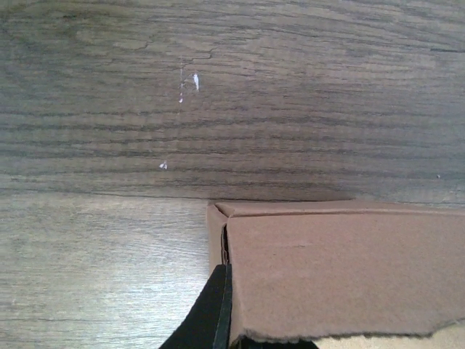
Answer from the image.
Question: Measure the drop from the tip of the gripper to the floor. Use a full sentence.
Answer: To bring its tips level with the floor, the hand must descend 10.9 cm.

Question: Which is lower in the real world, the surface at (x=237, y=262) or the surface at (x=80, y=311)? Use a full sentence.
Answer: Of the surface at (x=237, y=262) and the surface at (x=80, y=311), the surface at (x=80, y=311) is lower.

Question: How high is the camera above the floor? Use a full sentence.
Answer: The lens's height over the floor is 20.3 cm.

